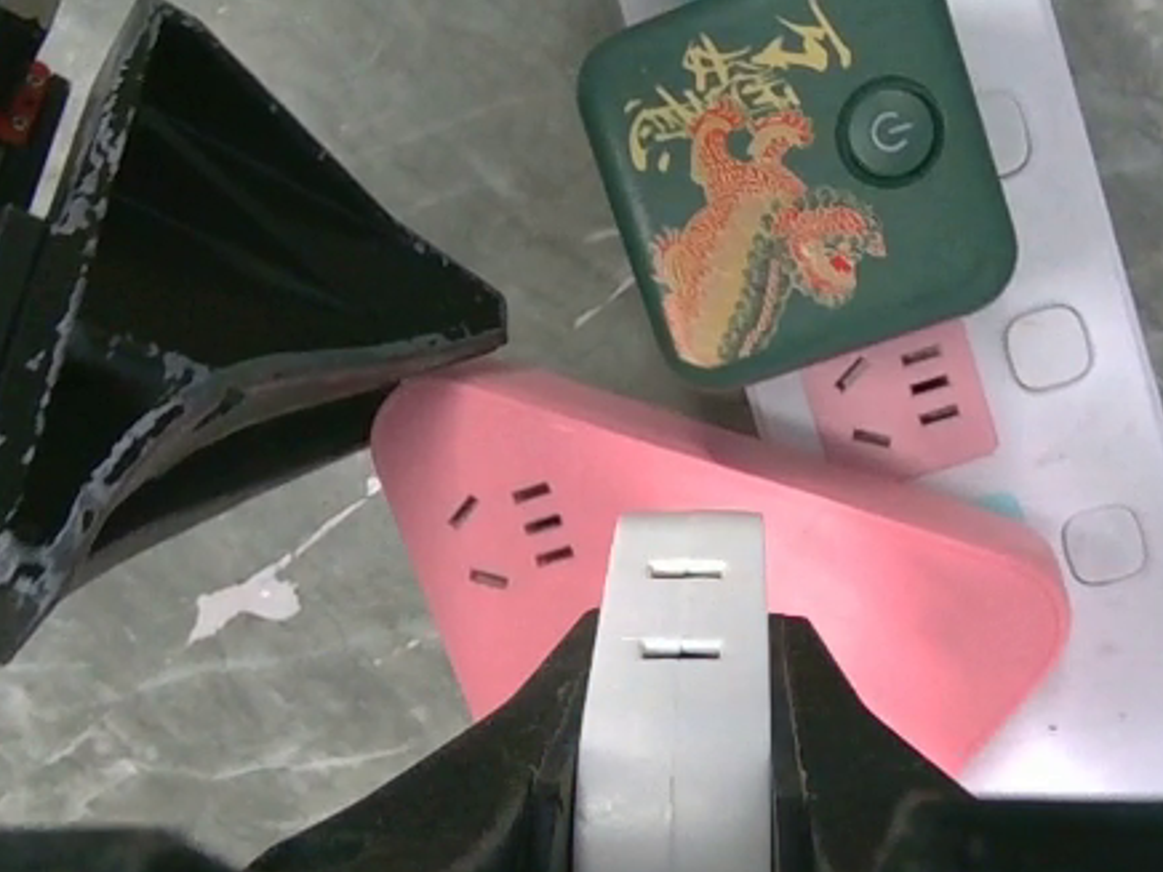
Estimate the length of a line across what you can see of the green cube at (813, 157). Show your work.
Actual size ≈ 5.5 cm
Opposite edges: (616, 222), (974, 105)
Size in pixels = √((974 - 616)² + (222 - 105)²) = 377 px
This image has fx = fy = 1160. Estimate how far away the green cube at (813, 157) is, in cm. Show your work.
Depth = focal length · actual size / size in pixels = 1160 · 5.5 / 377 = 16.9 cm
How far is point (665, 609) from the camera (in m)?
0.113
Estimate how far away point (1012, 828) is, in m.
0.035
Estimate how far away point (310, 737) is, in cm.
29.8
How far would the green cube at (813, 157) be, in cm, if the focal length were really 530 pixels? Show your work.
Depth = focal length · actual size / size in pixels = 530 · 5.5 / 377 = 7.7 cm
